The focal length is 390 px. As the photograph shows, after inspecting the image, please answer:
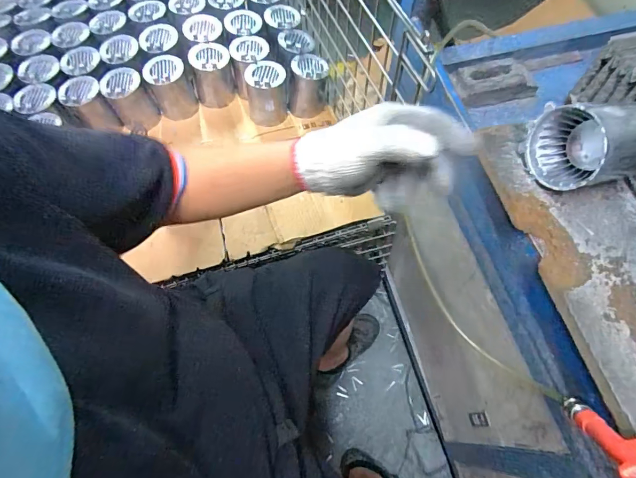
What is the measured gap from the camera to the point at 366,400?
115.0 centimetres

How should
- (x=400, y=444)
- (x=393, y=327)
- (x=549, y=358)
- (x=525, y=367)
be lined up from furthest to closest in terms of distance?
(x=393, y=327) > (x=400, y=444) > (x=525, y=367) > (x=549, y=358)

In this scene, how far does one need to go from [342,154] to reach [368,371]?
38.05 inches

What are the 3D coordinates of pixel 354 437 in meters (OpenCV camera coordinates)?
(0.104, 0.566, 1.097)

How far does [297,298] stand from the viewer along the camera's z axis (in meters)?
0.68

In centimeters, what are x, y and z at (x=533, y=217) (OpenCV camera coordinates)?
(25.2, -2.5, 45.1)

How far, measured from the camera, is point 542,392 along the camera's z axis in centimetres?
49.9

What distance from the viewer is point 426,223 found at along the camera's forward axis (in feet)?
2.57

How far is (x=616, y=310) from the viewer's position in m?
0.40

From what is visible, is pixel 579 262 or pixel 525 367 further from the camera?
pixel 525 367

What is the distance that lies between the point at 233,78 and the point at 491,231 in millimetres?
738

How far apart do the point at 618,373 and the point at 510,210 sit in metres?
0.20

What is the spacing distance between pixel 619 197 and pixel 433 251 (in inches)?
13.51

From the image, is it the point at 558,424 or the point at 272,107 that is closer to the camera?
the point at 558,424

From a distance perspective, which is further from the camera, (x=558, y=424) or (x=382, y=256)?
(x=382, y=256)

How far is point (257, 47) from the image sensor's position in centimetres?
90.1

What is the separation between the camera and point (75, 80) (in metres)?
0.85

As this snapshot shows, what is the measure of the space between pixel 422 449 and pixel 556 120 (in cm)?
94.9

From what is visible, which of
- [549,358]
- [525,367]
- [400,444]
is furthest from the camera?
[400,444]

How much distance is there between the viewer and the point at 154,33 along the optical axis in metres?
0.89

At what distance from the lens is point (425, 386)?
41.44 inches

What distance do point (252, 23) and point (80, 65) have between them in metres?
0.40

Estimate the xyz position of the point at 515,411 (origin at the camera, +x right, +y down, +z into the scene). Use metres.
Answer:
(0.309, 0.271, 0.602)
